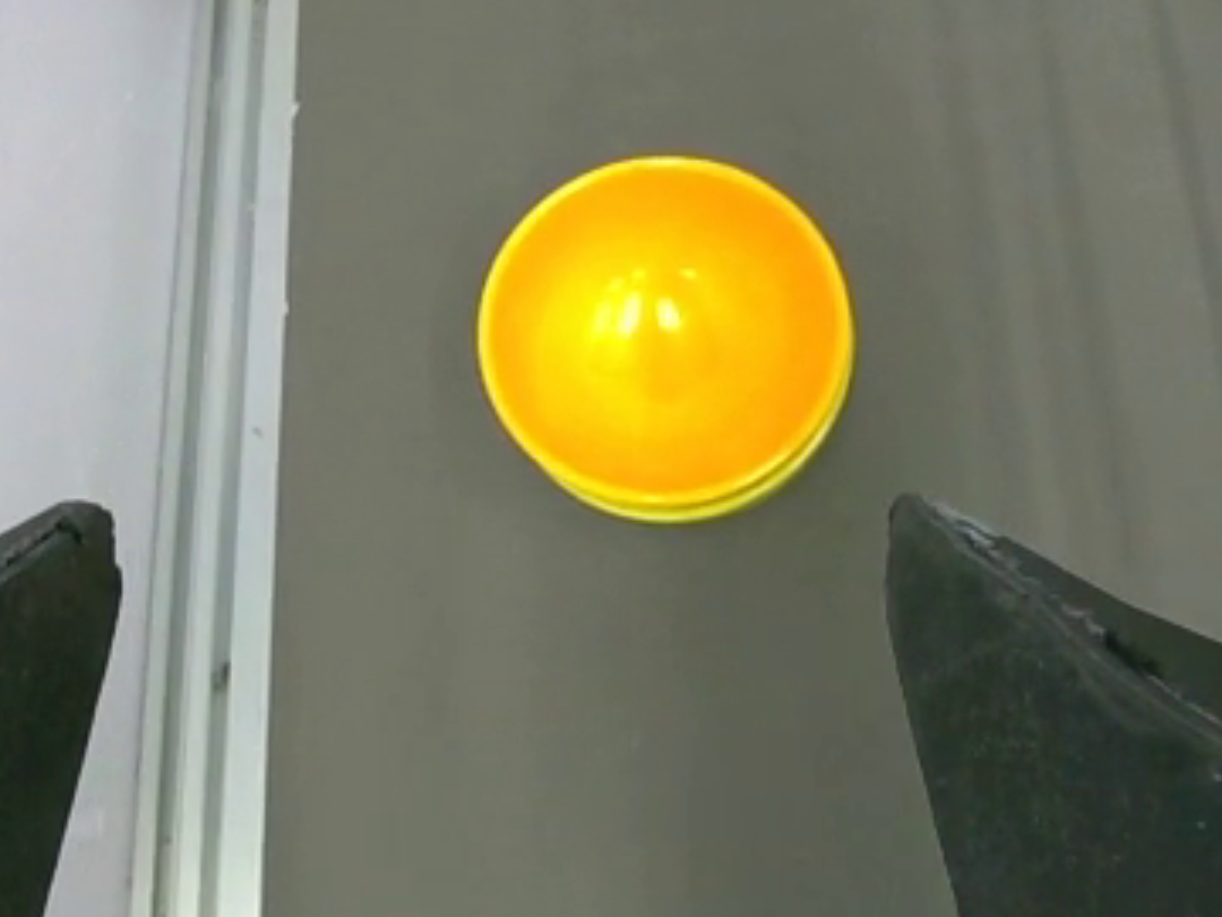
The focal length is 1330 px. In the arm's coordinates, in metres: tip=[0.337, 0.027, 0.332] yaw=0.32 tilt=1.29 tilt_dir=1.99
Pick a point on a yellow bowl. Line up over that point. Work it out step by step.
Yellow bowl: at (667, 310)
Where the gripper would land: (825, 785)
Offset right in the image ≈ -0.029 m
Offset up in the image ≈ 0.144 m
Image right, in the arm's axes = (cos(yaw), sin(yaw)) = (cos(0.32), sin(0.32)) = (0.949, 0.315)
Image up, in the arm's axes = (-sin(yaw), cos(yaw)) = (-0.315, 0.949)
Move = offset right × image right + offset up × image up = -0.029 × (0.949, 0.315) + 0.144 × (-0.315, 0.949) = (-0.073, 0.128) m
Goal = tip + move = (0.337, 0.027) + (-0.073, 0.128) = (0.264, 0.155) m
Distance to move = √((-0.073)² + 0.128²) = 0.147 m
Lined up to begin with (within 0.02 m)? 0.147 ≥ 0.02, so no
